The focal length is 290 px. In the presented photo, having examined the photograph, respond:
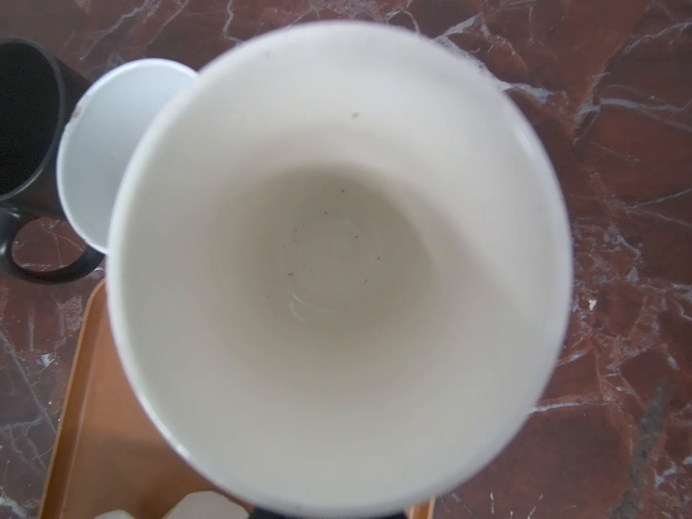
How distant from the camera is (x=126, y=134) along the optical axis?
0.139m

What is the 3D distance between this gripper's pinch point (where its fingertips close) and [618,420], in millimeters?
206

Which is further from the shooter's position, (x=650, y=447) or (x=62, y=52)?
(x=62, y=52)

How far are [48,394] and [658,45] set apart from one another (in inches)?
20.06

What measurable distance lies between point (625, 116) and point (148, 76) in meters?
0.285

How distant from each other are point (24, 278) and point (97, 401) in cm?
10.7

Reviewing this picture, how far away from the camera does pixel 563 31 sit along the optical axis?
0.712ft

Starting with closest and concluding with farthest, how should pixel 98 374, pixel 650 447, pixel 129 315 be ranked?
pixel 129 315 → pixel 650 447 → pixel 98 374

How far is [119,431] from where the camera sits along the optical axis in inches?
8.28

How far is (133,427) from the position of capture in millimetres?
210

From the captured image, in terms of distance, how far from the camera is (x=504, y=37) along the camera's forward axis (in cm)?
22.0

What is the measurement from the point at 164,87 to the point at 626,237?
10.98 inches

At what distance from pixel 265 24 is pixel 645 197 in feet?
0.969

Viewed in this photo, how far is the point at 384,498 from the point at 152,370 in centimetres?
4.9

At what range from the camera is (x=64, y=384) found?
22.1cm

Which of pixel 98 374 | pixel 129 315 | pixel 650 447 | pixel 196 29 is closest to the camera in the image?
pixel 129 315

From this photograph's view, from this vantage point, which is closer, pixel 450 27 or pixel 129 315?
pixel 129 315

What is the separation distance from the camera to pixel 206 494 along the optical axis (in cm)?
19.8

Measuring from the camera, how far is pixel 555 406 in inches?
7.73

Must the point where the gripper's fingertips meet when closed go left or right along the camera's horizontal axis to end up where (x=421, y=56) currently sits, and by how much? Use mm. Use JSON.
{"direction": "right", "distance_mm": 21}

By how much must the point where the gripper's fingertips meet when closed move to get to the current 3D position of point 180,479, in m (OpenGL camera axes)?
(-0.113, -0.100, -0.110)

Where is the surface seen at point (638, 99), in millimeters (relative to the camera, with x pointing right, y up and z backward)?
(191, 98, -210)

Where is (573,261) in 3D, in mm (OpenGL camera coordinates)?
(147, -1, -203)

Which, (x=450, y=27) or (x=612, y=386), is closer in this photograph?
(x=612, y=386)

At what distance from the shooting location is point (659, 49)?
21.2 cm

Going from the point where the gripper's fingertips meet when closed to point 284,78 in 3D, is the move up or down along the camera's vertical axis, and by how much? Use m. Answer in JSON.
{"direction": "up", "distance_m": 0.082}

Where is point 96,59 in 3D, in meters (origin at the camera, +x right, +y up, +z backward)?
(-0.225, 0.168, -0.246)
